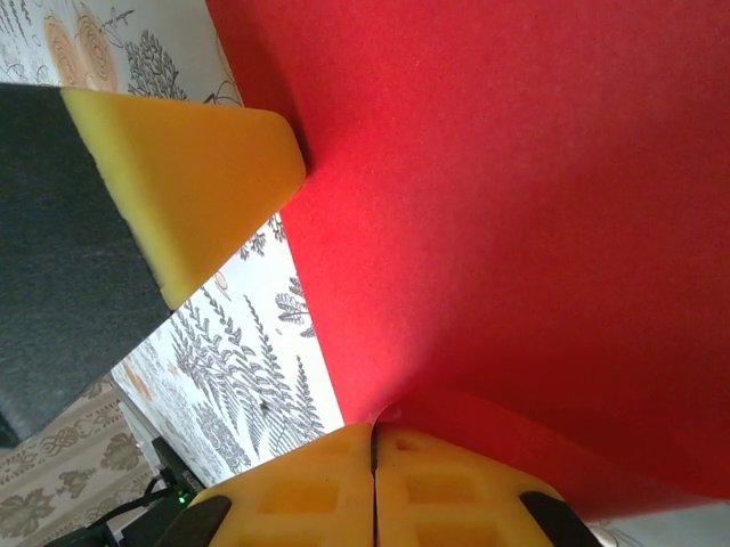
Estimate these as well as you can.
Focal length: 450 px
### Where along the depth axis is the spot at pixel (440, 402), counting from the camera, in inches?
Looking through the camera, the spot at pixel (440, 402) is about 4 in away.

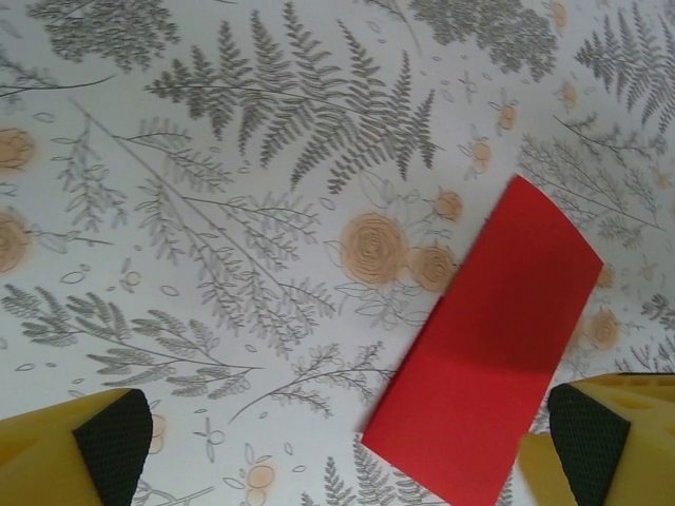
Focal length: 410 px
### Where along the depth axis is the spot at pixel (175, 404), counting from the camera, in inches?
Looking through the camera, the spot at pixel (175, 404) is about 7 in away.

